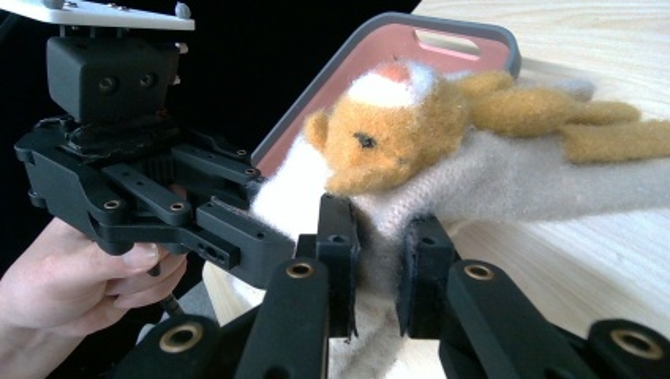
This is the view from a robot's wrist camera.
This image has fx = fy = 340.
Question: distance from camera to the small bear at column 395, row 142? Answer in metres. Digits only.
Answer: 0.092

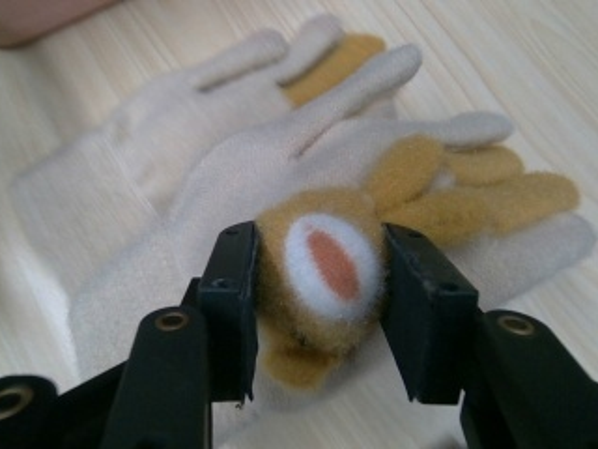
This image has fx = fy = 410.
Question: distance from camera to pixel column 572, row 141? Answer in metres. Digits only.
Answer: 0.227

